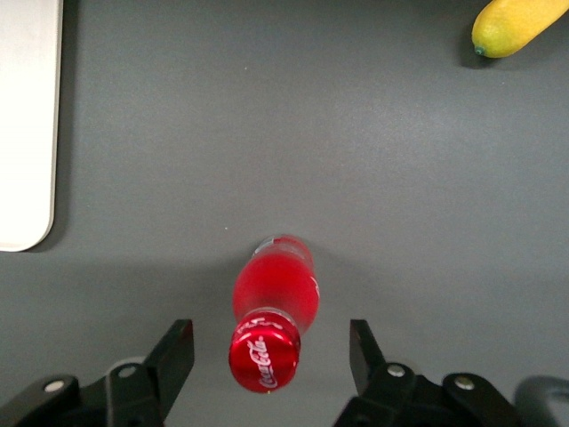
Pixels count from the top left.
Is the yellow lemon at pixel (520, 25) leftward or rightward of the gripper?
right
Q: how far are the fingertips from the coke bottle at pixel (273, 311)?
31 mm
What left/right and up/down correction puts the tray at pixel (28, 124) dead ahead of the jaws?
222 mm left and 112 mm up
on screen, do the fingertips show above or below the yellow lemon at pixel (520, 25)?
below
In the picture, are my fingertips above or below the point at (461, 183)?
below
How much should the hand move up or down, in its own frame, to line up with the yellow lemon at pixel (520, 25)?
183 mm up
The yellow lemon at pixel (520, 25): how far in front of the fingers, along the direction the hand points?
130 mm
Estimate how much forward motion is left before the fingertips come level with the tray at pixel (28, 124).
160 mm
